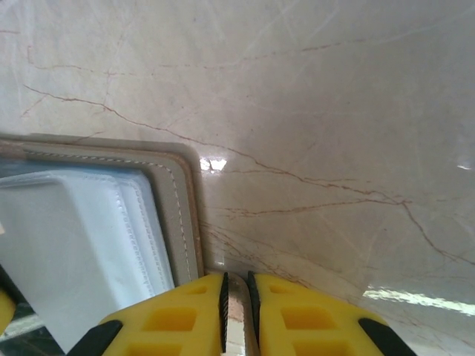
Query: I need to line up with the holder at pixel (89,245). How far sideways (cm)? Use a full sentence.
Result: The horizontal offset in the image from the tool tip to the holder at pixel (89,245) is 5.1 centimetres left.
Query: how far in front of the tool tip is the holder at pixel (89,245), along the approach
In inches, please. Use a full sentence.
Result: In the pointing direction, the distance still to close between the jaws and the holder at pixel (89,245) is 0.5 inches.
